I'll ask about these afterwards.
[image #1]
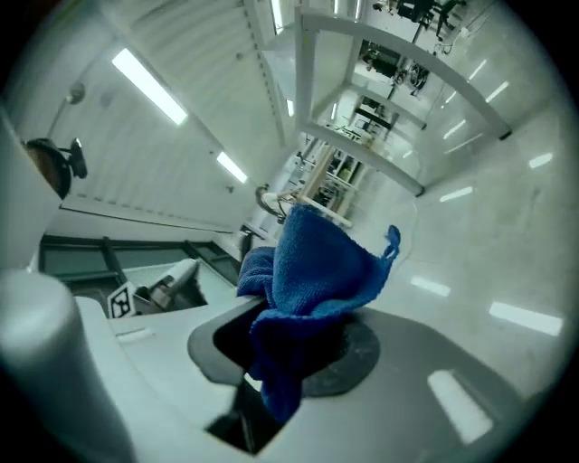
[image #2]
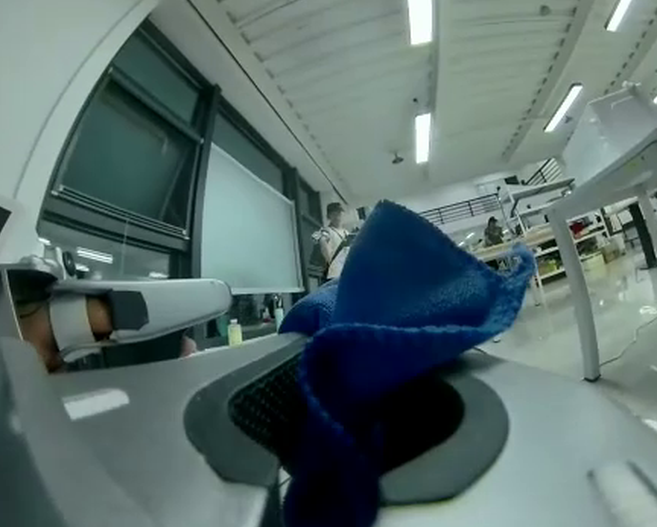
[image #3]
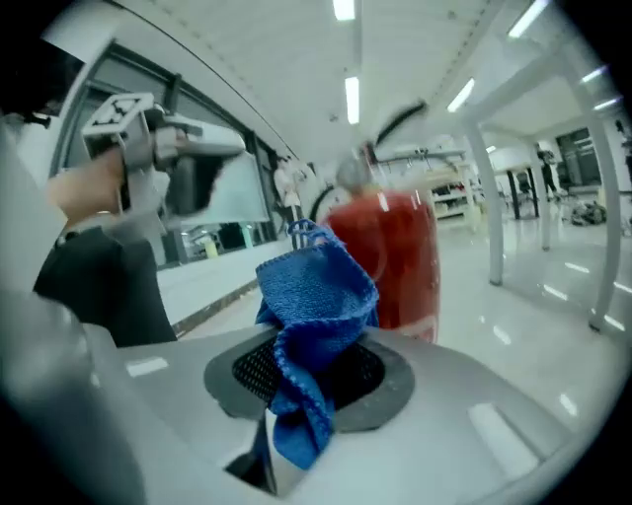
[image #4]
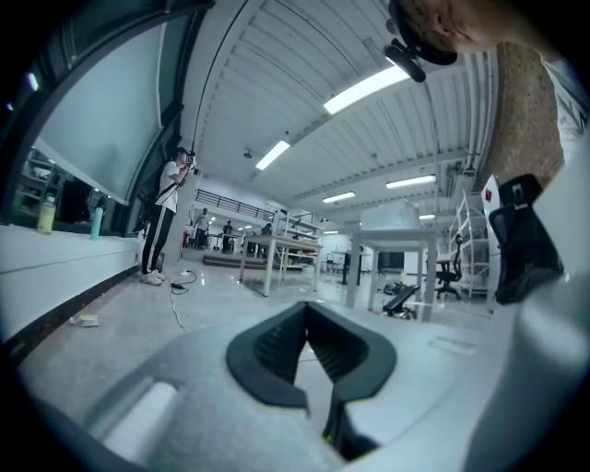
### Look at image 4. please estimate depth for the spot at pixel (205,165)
Around 3.34 m

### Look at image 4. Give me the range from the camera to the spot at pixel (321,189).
Around 4.16 m

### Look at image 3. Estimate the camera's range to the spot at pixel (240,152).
Around 0.17 m

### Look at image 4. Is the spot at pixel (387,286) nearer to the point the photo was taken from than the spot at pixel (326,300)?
No

